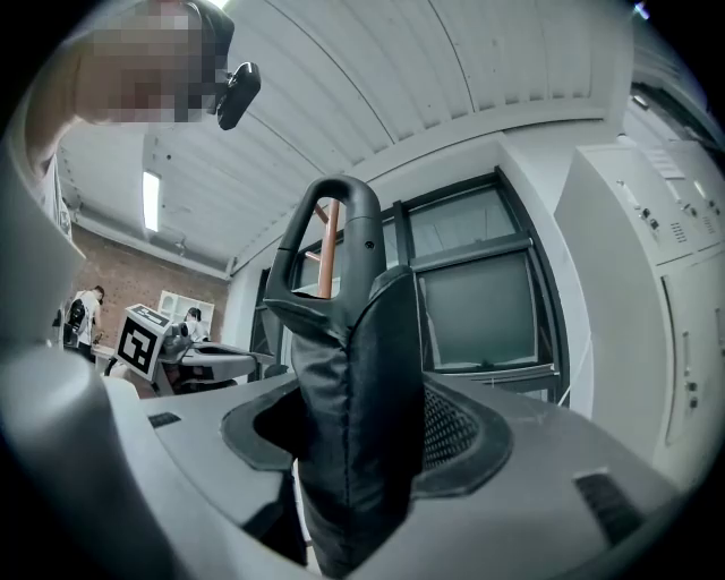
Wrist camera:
Tell me whether the surface at [255, 220] is closer to the camera than the surface at [223, 327]. Yes.
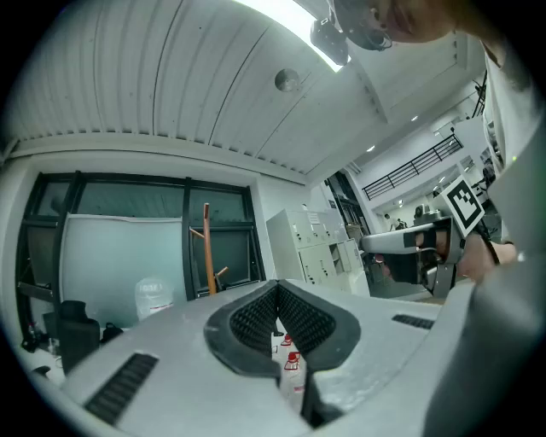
Tell me whether the surface at [386, 154] is closer to the camera than the surface at [242, 139]. No.
